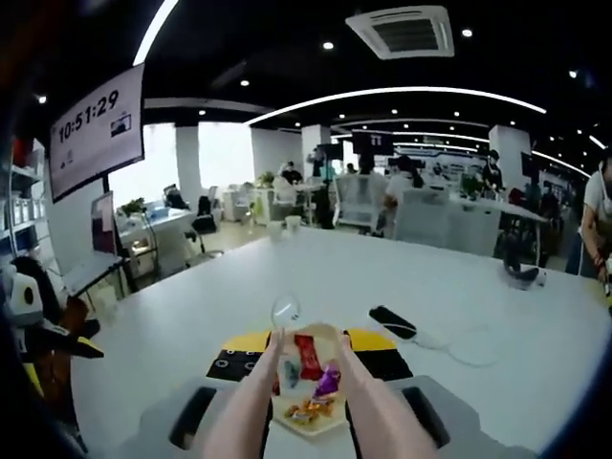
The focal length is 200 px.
The z-distance from the camera to pixel x=360, y=171 is 2.06 m.
Of pixel x=164, y=198 and pixel x=226, y=338, the one in front from the camera's view is pixel x=226, y=338.
From the viewpoint, pixel x=301, y=141 is farther than pixel x=428, y=198 by approximately 4.63 m.
